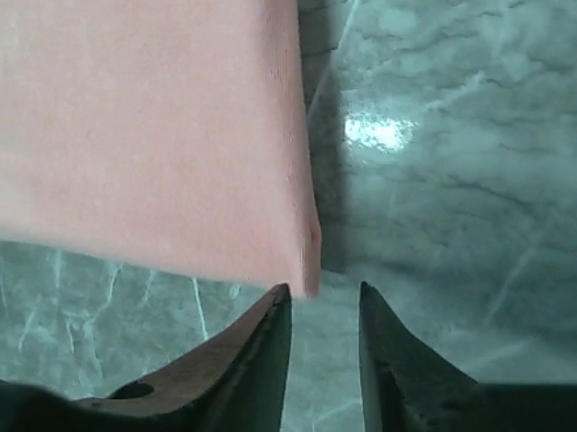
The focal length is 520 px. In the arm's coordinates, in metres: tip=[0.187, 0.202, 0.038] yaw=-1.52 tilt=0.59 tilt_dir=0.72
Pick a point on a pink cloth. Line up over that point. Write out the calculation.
Pink cloth: at (108, 109)
Where the gripper would land: (356, 261)
Error right in the picture ≈ -0.077 m
Error up in the picture ≈ 0.048 m
Picture right, in the arm's axes = (cos(yaw), sin(yaw)) = (cos(-1.52), sin(-1.52)) = (0.051, -0.999)
Picture up, in the arm's axes = (-sin(yaw), cos(yaw)) = (0.999, 0.051)
Move = error right × picture right + error up × picture up = -0.077 × (0.051, -0.999) + 0.048 × (0.999, 0.051) = (0.044, 0.079) m
New position = tip + move = (0.187, 0.202) + (0.044, 0.079) = (0.231, 0.281) m
Length of the move = √(0.044² + 0.079²) = 0.090 m
Already lined up (within 0.02 m)? 0.090 ≥ 0.02, so no
